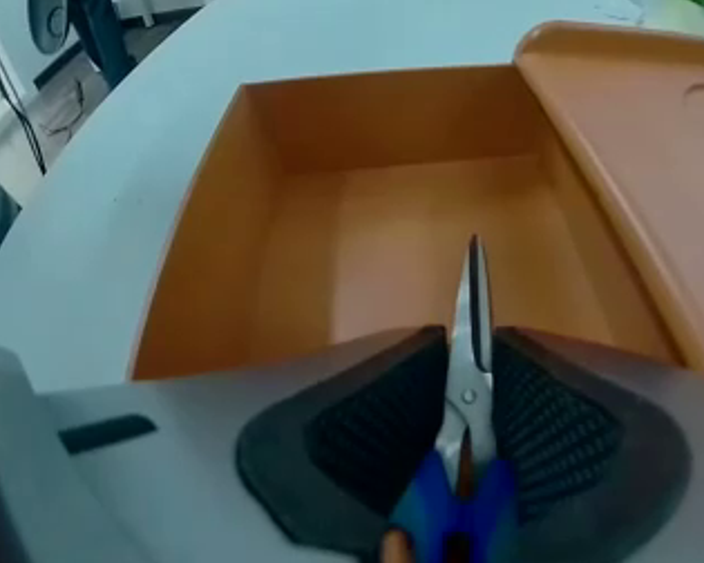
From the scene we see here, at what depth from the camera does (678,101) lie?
0.07 meters

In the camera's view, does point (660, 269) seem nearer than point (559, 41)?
Yes

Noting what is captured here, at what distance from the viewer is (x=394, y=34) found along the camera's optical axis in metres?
0.25

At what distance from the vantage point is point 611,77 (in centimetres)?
8.4

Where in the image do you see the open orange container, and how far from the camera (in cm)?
(202, 242), 11.6 cm

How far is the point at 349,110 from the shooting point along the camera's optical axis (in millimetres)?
134

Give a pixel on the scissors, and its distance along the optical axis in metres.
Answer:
(470,284), 0.117 metres

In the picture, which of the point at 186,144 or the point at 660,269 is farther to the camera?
the point at 186,144

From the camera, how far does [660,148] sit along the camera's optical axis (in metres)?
0.07

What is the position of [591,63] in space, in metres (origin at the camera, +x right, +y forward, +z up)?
(0.089, 0.088, 0.081)

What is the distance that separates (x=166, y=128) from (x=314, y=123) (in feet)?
0.49

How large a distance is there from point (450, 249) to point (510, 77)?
0.256 ft

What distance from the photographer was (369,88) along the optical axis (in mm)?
123

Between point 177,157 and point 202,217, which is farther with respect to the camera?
point 177,157

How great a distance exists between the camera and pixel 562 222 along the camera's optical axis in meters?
0.13

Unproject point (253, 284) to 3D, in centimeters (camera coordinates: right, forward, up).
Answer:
(-4.0, 14.8, -0.2)

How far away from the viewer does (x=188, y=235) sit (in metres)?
0.11

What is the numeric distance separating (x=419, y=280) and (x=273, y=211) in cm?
7.7
